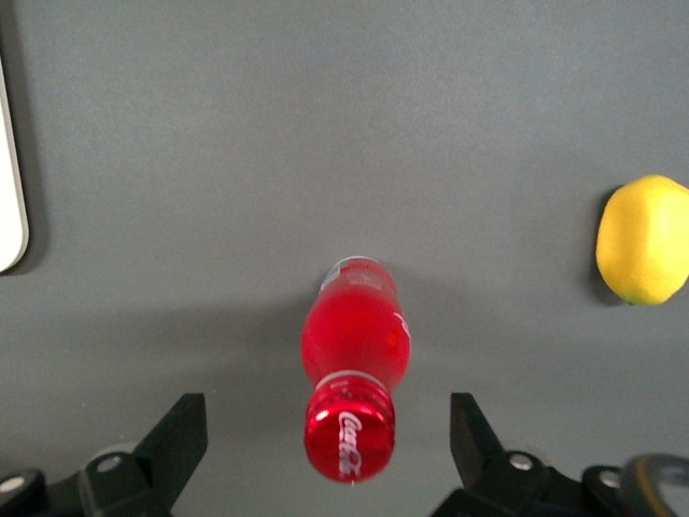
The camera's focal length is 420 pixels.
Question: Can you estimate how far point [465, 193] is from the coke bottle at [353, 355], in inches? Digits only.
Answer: 6.8

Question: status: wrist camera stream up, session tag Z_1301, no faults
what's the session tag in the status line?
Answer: Z_1301

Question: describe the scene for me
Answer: The camera looks down at a plain grey surface with a red Coca-Cola bottle near the middle and a yellow, lemon-like fruit at the right edge. Part of a white object with a rounded corner shows at the left edge. Black gripper fingers are visible in the bottom corners.

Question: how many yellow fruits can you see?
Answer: There is one yellow fruit in view.

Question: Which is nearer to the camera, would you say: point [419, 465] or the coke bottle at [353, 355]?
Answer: coke bottle at [353, 355]

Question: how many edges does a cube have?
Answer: A cube has 12 edges.

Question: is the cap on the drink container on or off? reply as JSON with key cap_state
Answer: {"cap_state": "on"}

